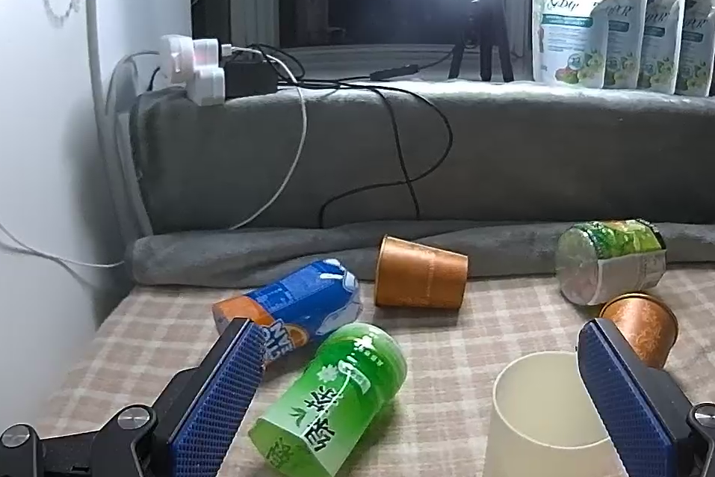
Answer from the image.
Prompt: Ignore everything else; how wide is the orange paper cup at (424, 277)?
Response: 5.8 centimetres

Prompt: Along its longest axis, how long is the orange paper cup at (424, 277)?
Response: 8.3 centimetres

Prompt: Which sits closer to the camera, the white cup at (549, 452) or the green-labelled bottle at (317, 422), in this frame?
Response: The white cup

